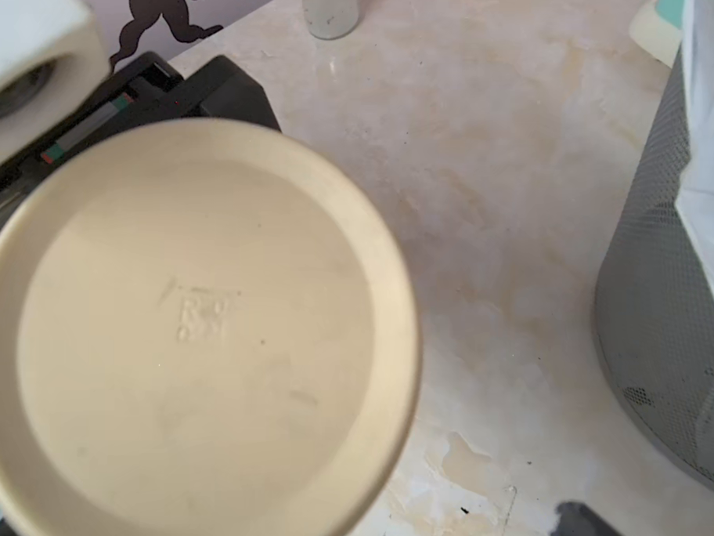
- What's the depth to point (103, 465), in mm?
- I'd estimate 84 mm.
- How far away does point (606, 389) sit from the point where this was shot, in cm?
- That's 40.2 cm.
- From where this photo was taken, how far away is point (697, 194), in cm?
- Roughly 18.1 cm from the viewpoint.
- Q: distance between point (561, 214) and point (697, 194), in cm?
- About 29.5 cm, straight-line.
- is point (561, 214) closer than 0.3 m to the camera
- nope
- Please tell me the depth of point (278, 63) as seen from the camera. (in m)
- 0.608 m.
